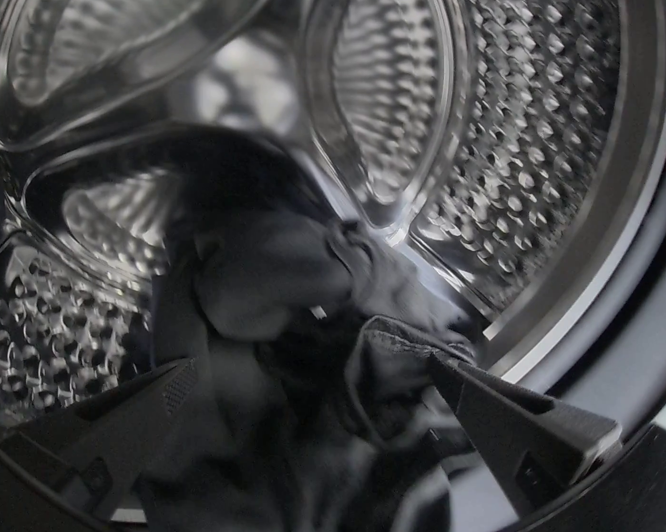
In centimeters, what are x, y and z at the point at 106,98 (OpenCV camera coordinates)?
(-17.3, -12.5, 11.6)

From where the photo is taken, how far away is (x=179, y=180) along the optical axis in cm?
19.4

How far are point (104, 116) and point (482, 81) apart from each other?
1.206 feet

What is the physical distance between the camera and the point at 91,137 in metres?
0.129

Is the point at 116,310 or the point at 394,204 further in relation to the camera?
the point at 394,204

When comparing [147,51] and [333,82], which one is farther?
[333,82]

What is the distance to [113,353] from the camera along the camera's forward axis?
17.1cm

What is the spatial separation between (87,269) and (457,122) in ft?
1.464

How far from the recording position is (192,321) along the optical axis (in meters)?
0.120

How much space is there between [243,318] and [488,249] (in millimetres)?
256

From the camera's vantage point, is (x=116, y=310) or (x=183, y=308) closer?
(x=183, y=308)

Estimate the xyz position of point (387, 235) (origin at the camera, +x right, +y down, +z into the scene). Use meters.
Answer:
(0.074, -0.040, 0.329)

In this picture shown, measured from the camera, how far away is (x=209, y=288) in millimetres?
121

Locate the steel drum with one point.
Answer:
(518, 61)

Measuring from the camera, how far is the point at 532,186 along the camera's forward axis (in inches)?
7.75

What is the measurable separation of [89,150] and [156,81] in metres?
0.087

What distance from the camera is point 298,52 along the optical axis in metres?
0.149

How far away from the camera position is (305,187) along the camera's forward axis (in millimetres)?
234
